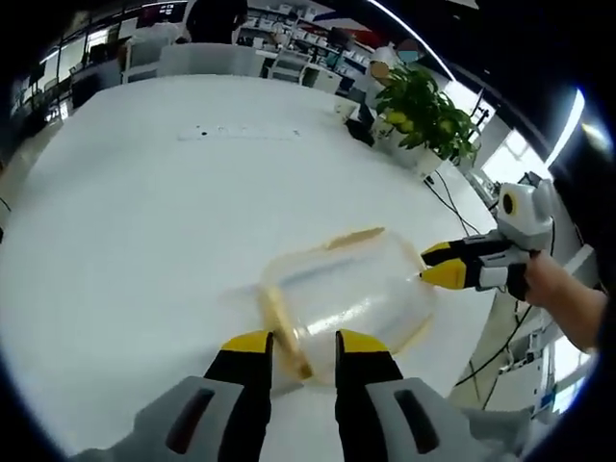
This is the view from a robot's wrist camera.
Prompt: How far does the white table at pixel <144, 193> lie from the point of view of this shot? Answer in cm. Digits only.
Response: 20.1

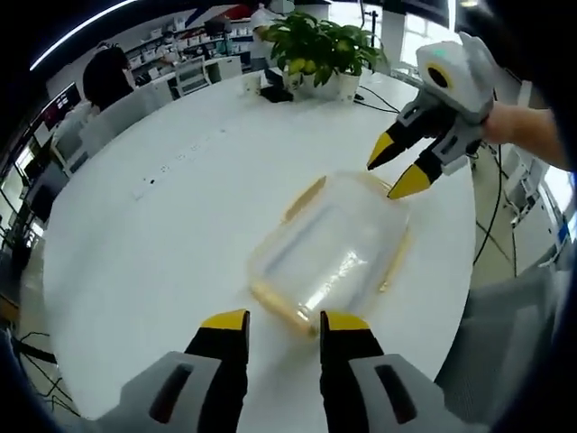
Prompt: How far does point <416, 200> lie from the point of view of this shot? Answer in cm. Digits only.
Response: 28.1

